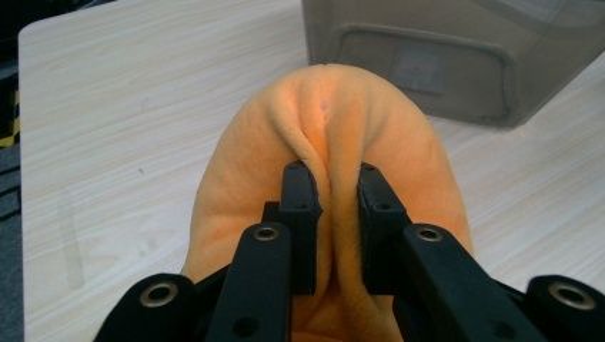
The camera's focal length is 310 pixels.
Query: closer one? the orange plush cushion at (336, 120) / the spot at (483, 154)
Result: The orange plush cushion at (336, 120).
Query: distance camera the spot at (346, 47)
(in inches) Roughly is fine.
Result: Around 10 inches.
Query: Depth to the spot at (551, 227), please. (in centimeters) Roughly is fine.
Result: Around 22 centimeters.
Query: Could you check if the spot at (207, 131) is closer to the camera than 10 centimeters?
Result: No.
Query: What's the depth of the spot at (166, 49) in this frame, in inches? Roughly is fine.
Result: Around 14 inches.
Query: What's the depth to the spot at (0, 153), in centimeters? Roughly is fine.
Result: Around 108 centimeters.
